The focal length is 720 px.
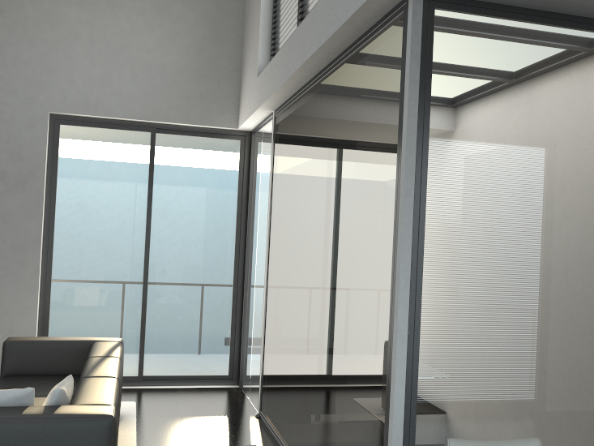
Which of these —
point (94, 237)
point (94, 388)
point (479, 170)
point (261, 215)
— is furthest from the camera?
point (94, 237)

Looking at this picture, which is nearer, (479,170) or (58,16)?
(479,170)

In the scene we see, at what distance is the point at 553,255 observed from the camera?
3.33 m

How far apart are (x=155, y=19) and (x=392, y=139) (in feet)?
15.7

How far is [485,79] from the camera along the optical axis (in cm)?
326

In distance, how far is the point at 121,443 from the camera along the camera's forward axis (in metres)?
5.38

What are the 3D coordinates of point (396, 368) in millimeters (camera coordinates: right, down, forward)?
(440, 642, 3145)

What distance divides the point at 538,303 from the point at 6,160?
554 centimetres

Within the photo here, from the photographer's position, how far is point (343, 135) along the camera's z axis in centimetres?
419

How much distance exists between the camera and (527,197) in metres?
3.30

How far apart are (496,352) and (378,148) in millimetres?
1133

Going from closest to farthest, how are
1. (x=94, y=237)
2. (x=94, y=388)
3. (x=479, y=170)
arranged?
(x=479, y=170) → (x=94, y=388) → (x=94, y=237)

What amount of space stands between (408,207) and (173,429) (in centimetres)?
351

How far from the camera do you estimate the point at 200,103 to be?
24.7 feet

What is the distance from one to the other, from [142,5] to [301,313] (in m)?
4.05

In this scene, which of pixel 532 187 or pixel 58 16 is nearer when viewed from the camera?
pixel 532 187

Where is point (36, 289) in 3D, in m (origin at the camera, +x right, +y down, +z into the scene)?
(-2.53, 0.65, 7.15)

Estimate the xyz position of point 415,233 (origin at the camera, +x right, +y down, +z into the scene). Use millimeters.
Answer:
(527, 45, 3173)

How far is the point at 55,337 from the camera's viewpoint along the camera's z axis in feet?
19.8

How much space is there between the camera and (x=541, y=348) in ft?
10.9

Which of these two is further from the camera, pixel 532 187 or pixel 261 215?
pixel 261 215

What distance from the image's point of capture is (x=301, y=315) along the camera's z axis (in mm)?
4971

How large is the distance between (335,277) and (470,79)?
147 cm
